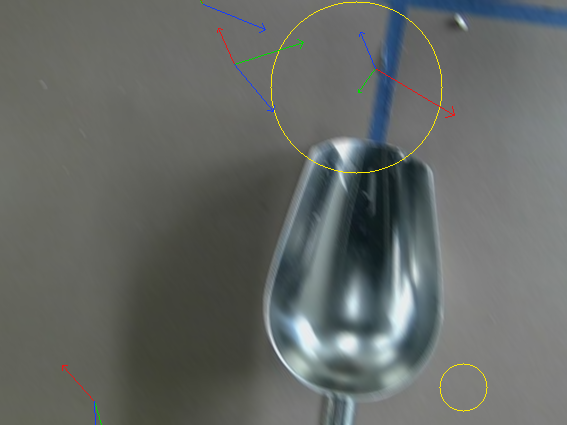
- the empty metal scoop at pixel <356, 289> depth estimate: 30.2 centimetres
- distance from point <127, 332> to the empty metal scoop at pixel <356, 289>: 15.2 centimetres
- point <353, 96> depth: 32.5 centimetres
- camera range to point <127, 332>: 33.9 centimetres
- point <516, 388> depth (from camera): 32.1 centimetres
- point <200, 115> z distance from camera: 33.3 centimetres
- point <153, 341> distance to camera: 33.8 centimetres
